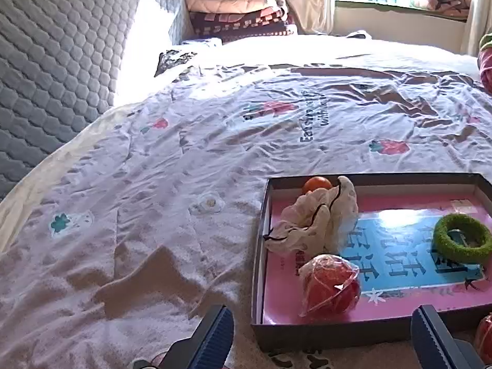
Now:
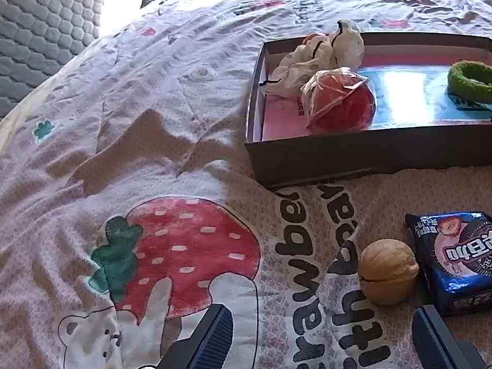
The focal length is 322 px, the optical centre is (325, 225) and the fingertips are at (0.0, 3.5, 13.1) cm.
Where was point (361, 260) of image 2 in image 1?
out of view
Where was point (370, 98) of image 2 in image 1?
[356, 290]
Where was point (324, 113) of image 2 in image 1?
[316, 309]
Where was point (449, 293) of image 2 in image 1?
out of view
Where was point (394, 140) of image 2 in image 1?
[372, 327]
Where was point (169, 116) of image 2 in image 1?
[181, 255]
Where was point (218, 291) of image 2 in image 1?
out of view
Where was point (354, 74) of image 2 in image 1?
[344, 268]
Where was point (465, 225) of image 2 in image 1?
out of view
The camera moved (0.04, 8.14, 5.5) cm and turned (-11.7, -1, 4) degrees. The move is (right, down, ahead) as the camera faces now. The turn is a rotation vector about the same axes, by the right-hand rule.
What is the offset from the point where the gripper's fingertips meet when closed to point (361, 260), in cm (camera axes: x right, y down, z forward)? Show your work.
Same point in image 1: out of view, so can't triangulate
Estimated depth ≈ 15.6 cm
Right of the camera = (x − centre x) × depth / focal length = (361 − 325) × 15.6 / 322 = 1.7 cm
Down from the camera = (y − centre y) × depth / focal length = (260 − 225) × 15.6 / 322 = 1.7 cm
From the fingertips = (right, down, depth) − fingertips = (1.7, 1.7, 15.6) − (0.0, 3.5, 13.1) = (1.7, -1.8, 2.5) cm
Would closing now pinch that exact spot? no
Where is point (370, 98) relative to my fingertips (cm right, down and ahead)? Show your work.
Same point in image 1: (356, 290)
Lens distortion: too large to triangulate
Estimated depth ≈ 19.8 cm
Right of the camera ≈ 3.0 cm
Down from the camera ≈ -8.3 cm
From the fingertips = (right, down, depth) − fingertips = (3.0, -8.3, 19.8) − (0.0, 3.5, 13.1) = (3.0, -11.8, 6.7) cm
Would closing now pinch that exact spot? no
